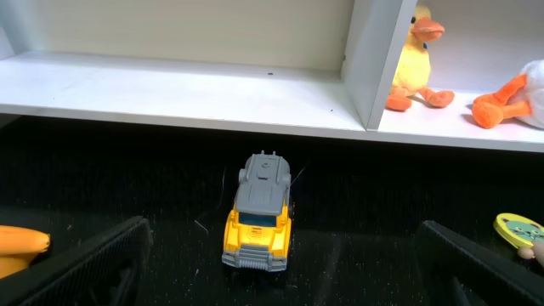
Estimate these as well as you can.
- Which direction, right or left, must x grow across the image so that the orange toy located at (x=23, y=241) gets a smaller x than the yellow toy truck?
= right
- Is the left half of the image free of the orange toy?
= no
